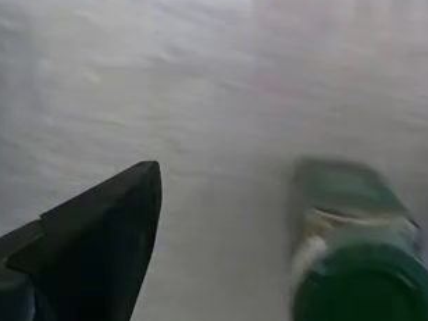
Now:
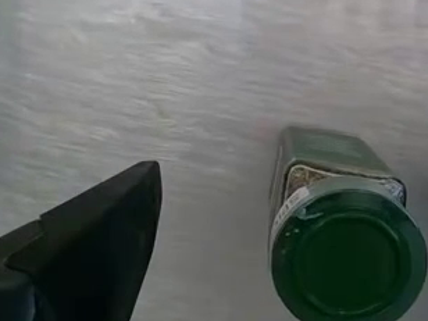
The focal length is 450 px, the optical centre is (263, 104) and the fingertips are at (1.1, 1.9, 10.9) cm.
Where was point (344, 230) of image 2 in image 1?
[360, 283]
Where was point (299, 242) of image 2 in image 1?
[318, 296]
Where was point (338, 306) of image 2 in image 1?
out of view
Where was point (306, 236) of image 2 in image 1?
[324, 290]
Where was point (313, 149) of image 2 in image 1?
[327, 190]
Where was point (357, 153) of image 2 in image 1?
[370, 190]
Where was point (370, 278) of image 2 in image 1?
out of view
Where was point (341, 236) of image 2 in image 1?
[358, 289]
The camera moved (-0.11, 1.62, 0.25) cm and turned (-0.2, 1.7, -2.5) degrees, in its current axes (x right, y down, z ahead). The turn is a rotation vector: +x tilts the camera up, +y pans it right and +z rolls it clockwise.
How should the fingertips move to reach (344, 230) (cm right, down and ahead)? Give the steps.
Match in image 1: (360, 283)
Lens distortion: small
With the camera's turn undone = (360, 283) rotated by (0.2, -1.7, 2.5) degrees = (338, 284)
Parallax in y = 284 - 230 = 54 px
Pixels from centre = 284 - 104 = 180 px
Depth = (focal length * move down - pixels from centre * move ahead) / parallax = (450 * 1.62 - 180 * 0.25) / 54 = (729 - 45) / 54 = 684 / 54 = 12.7 cm
Right of the camera = (x - centre x) * depth / focal length = (344 - 263) * 12.7 / 450 = 2.3 cm
Down from the camera = (y - centre y) * depth / focal length = (230 - 104) * 12.7 / 450 = 3.6 cm
From the fingertips = (right, down, depth) - fingertips = (2.3, 3.6, 12.7) - (1.1, 1.9, 10.9) = (1.2, 1.7, 1.8) cm
Between the fingers? no
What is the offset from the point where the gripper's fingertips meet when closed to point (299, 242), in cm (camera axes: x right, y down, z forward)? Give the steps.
Match in image 1: (318, 296)
Lens distortion: small
With the camera's turn undone = (318, 296) rotated by (0.2, -1.7, 2.5) degrees = (296, 296)
Parallax in y = 296 - 242 = 54 px
Pixels from centre = 296 - 104 = 192 px
Depth = (focal length * move down - pixels from centre * move ahead) / parallax = (450 * 1.62 - 192 * 0.25) / 54 = (729 - 48) / 54 = 681 / 54 = 12.6 cm
Right of the camera = (x - centre x) * depth / focal length = (299 - 263) * 12.6 / 450 = 1.0 cm
Down from the camera = (y - centre y) * depth / focal length = (242 - 104) * 12.6 / 450 = 3.9 cm
From the fingertips = (right, down, depth) - fingertips = (1.0, 3.9, 12.6) - (1.1, 1.9, 10.9) = (-0.1, 2.0, 1.7) cm
Between the fingers? no
